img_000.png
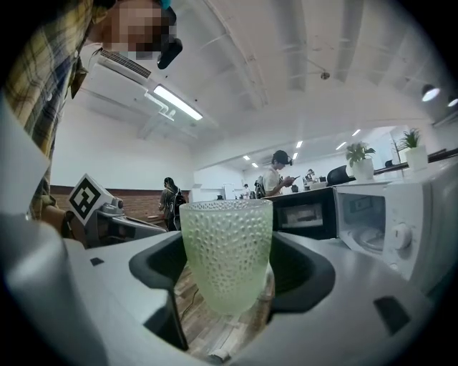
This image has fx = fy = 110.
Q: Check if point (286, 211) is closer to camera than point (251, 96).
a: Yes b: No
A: a
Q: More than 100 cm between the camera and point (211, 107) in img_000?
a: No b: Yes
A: b
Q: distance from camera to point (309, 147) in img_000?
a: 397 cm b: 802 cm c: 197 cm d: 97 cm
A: a
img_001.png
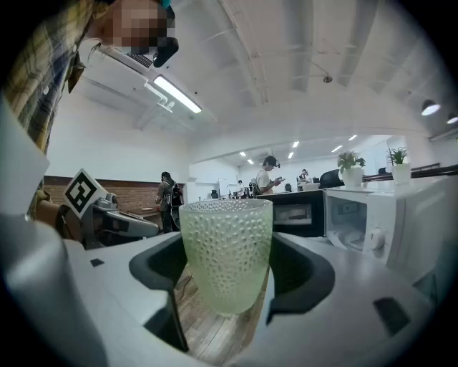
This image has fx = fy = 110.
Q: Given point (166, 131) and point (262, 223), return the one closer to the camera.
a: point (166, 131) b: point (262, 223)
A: b
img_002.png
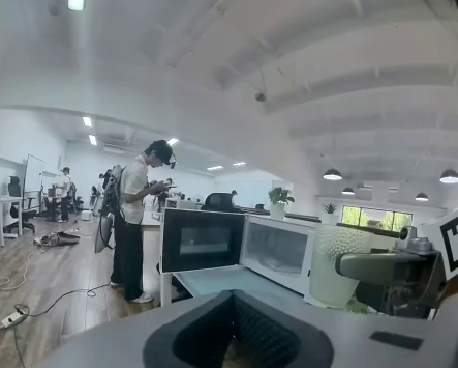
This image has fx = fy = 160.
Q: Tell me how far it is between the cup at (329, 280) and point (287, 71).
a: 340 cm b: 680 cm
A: a
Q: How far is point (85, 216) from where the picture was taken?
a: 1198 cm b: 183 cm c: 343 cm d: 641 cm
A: c
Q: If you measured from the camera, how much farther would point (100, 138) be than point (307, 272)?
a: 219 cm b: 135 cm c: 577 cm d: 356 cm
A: d
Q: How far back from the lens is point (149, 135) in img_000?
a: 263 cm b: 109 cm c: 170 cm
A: a
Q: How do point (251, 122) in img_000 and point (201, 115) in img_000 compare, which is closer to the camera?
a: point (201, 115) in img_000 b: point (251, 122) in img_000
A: a
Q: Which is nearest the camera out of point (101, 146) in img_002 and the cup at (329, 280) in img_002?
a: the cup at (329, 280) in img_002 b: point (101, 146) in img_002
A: a
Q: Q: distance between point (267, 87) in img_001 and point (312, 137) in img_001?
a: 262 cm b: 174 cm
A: b
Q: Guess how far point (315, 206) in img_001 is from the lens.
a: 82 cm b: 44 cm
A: b
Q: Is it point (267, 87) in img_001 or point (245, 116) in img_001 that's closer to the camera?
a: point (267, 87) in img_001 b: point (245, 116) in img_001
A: a
